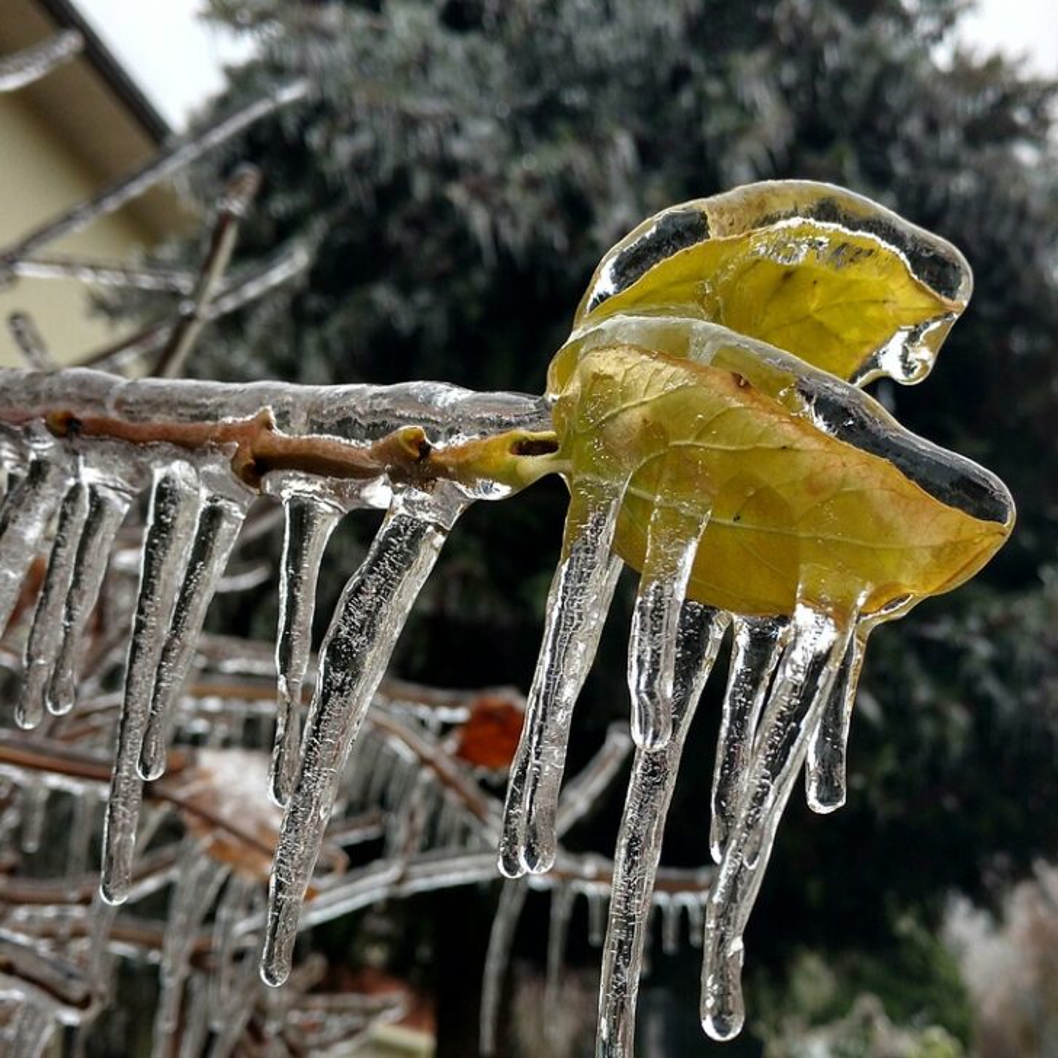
the icicle at pixel x=349, y=698–the pair of leaves at pixel x=775, y=404 distance (centimeters) ... 5
breadth of the pair of leaves (centimeters) ... 4
the ice-coated branch at pixel x=105, y=272 distance to camera (centimeters) ... 45
nearer of the icicle at pixel x=349, y=698 and the thin twig at pixel x=210, y=271 ... icicle
true distance the thin twig at pixel x=210, y=271 to the ice-coated branch at pixel x=105, y=272 (centimeters) ... 9
the icicle at pixel x=349, y=698 measured length (centimeters) ... 5
